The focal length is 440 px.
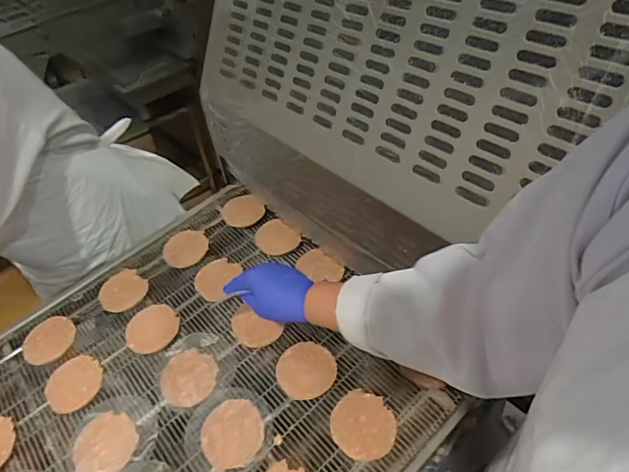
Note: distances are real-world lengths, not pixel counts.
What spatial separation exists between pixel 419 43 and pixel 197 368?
544 mm

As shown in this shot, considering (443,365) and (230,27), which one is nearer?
(443,365)

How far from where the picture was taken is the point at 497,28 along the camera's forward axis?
17.11 inches

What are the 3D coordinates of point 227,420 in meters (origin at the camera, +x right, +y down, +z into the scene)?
(-0.120, 0.256, 0.603)

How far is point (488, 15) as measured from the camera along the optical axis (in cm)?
44.0

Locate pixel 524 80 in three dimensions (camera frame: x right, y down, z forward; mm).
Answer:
(205, -151, 424)

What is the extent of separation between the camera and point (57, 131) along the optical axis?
83.3 cm

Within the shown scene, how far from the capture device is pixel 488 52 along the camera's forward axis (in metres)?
0.44

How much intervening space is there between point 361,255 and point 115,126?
715mm

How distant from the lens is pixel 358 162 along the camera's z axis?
1.868 feet

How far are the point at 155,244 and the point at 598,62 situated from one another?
0.77 metres

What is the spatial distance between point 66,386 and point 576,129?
75.0cm

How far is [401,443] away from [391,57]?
1.584 feet

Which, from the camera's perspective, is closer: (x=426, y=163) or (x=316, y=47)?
(x=426, y=163)

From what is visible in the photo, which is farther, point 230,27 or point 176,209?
point 176,209

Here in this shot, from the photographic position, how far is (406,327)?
0.45 meters

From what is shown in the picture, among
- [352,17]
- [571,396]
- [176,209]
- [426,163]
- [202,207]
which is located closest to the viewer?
[571,396]

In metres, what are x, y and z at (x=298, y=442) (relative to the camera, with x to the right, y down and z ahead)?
(-0.022, 0.276, 0.576)

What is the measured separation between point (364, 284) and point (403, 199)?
11.4cm

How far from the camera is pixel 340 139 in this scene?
0.59 meters

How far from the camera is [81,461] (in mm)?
590

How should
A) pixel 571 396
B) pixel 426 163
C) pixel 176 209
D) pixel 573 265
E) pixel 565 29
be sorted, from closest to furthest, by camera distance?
pixel 571 396
pixel 573 265
pixel 565 29
pixel 426 163
pixel 176 209

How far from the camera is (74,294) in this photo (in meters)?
0.81
